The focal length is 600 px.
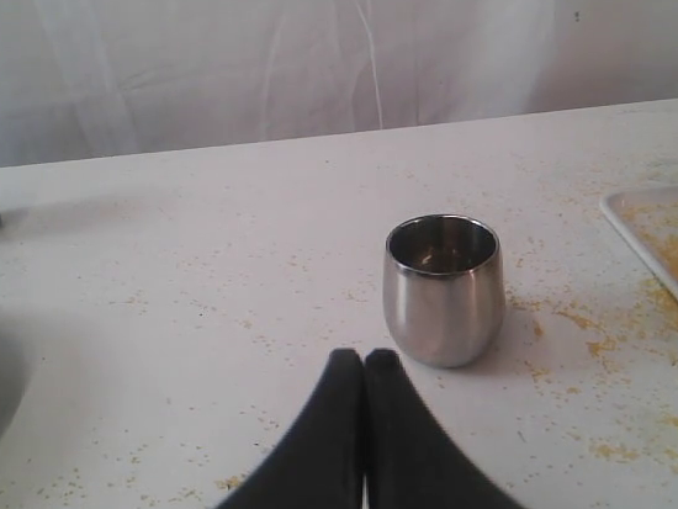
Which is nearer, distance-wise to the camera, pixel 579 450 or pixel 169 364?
pixel 579 450

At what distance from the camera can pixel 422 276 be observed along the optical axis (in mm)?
333

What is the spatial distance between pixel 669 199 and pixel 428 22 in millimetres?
353

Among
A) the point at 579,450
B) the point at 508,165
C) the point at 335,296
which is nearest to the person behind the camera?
the point at 579,450

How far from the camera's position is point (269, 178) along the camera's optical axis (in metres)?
0.638

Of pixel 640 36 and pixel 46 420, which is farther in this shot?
pixel 640 36

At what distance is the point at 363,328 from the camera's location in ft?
1.341

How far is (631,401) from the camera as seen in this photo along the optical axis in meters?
0.338

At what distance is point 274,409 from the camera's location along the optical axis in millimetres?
356

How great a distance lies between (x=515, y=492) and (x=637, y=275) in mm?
213

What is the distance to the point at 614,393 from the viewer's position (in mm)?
344

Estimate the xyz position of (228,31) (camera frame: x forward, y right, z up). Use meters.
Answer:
(0.729, -0.133, 0.269)

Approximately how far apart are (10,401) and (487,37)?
62.4 cm

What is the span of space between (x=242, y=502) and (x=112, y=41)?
770mm

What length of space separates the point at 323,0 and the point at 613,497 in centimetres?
60.5

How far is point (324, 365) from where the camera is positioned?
382 mm

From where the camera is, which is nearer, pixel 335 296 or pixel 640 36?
pixel 335 296

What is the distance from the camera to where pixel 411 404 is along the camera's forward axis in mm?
94

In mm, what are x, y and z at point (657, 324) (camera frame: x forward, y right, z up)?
(390, 204, -45)

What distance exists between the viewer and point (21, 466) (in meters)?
0.339

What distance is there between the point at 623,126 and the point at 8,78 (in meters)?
0.733

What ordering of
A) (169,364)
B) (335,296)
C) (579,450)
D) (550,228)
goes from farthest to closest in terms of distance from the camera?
(550,228), (335,296), (169,364), (579,450)

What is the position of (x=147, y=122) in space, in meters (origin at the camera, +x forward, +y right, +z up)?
(0.795, -0.249, 0.172)
